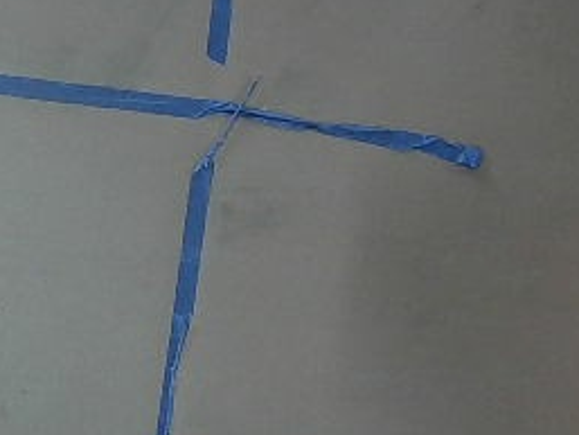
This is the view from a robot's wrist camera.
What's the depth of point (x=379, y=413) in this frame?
536 mm
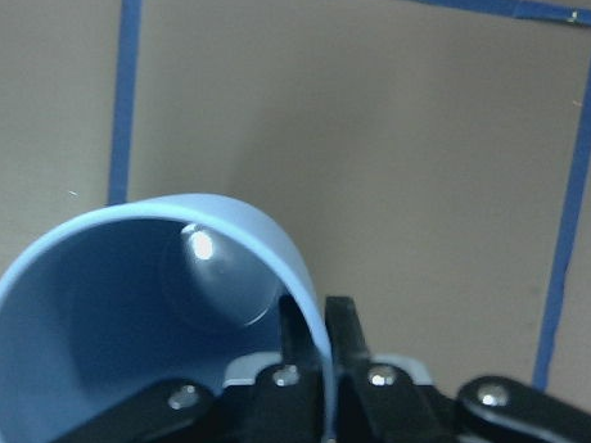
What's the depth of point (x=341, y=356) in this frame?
134 mm
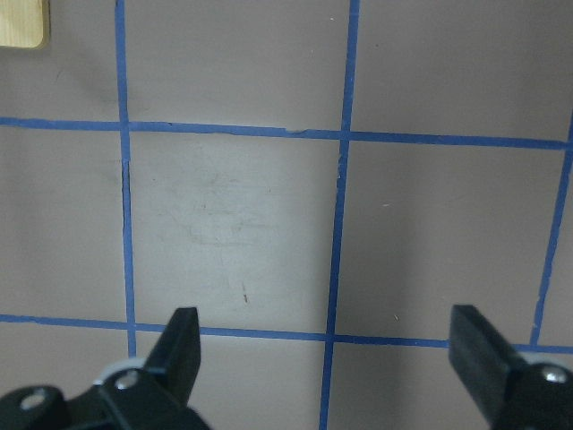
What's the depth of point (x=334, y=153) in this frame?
454 mm
